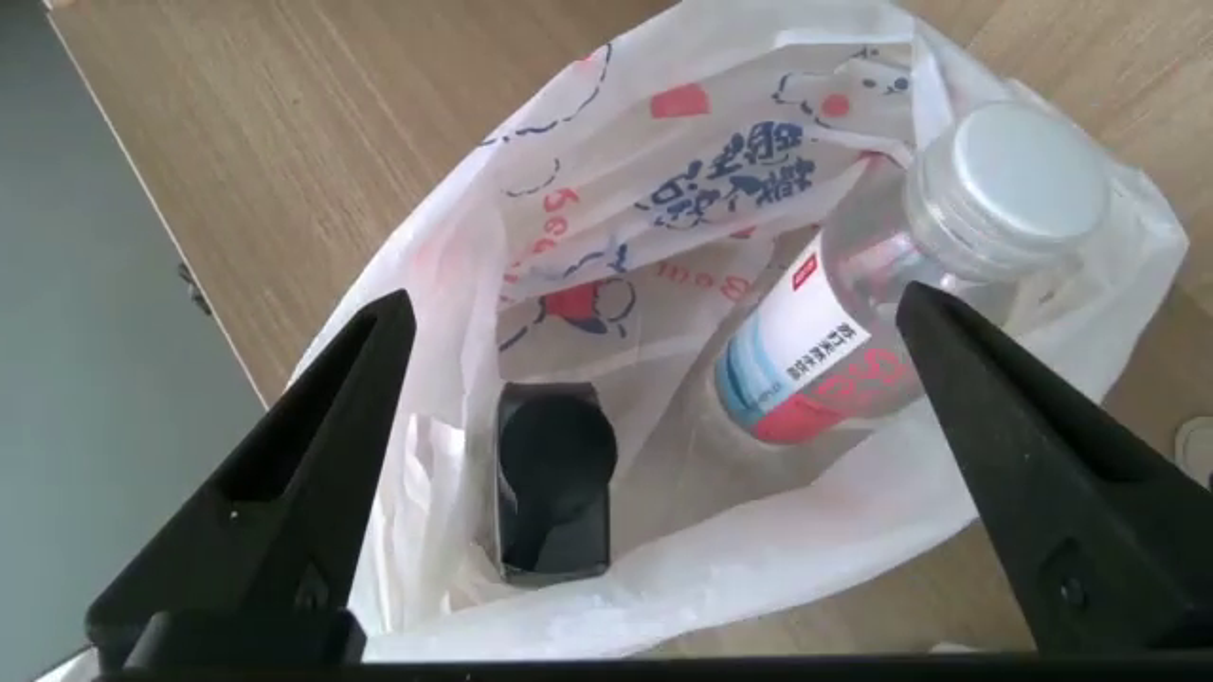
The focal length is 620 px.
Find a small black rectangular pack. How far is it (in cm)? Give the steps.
Location: (552, 472)
Edge pixels: (500, 485), (610, 482)
Size in pixels = √((610 - 500)² + (485 - 482)²) = 110 px
Real size ≈ 2.8 cm
Depth = focal length × real size / size in pixels = 620 × 2.8 / 110 = 15.8 cm
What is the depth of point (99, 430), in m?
0.767
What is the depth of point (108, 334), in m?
0.807
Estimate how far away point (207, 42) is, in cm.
30.4
